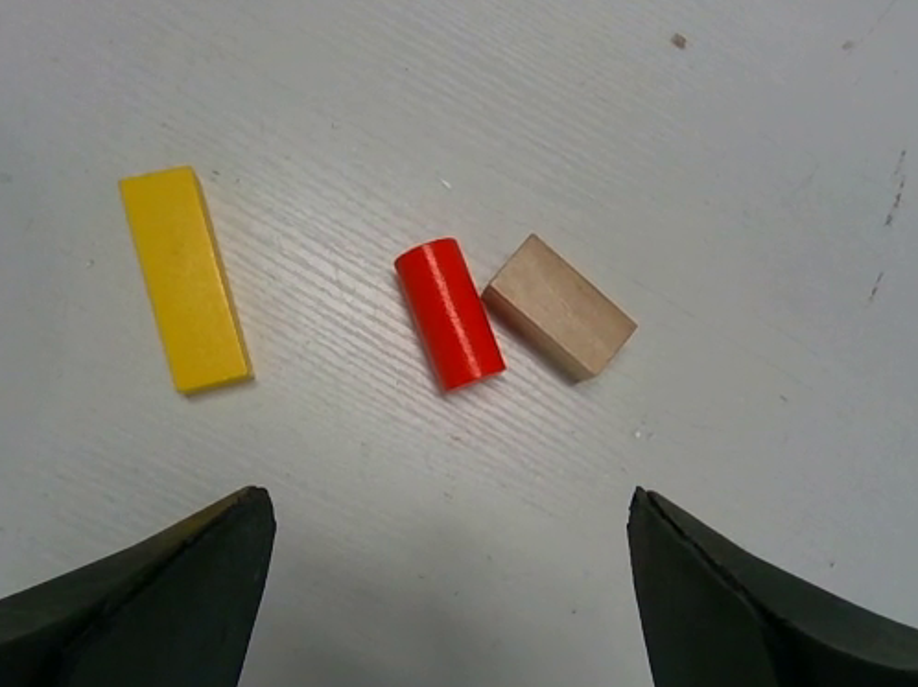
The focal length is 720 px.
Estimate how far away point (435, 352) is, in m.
0.25
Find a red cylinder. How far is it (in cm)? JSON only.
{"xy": [448, 314], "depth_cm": 24.9}
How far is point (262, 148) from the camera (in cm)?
26.1
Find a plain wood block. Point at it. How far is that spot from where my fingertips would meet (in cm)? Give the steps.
Where the fingertips would meet: pixel (449, 507), depth: about 14.9 cm
Plain wood block: pixel (561, 306), depth: about 25.0 cm
Ahead = object depth - fingertip depth = 25.0 - 14.9 = 10.1 cm
Right of the fingertips: about 3.4 cm
Down from the fingertips: about -5.8 cm
Straight-line distance = sqrt(ahead^2 + right^2 + down^2) = sqrt(10.1^2 + 3.4^2 + (-5.8)^2) = 12.1 cm
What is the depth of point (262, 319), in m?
0.26
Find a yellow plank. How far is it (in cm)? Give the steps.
Position in the image: (185, 279)
Opposite edges: (155, 171), (215, 387)
Span in pixels = sqrt((215 - 155)^2 + (387 - 171)^2) = 224 px
Physical span: about 7.7 cm
Distance = focal length * physical span / span in pixels = 720 * 7.7 / 224 = 24.8 cm
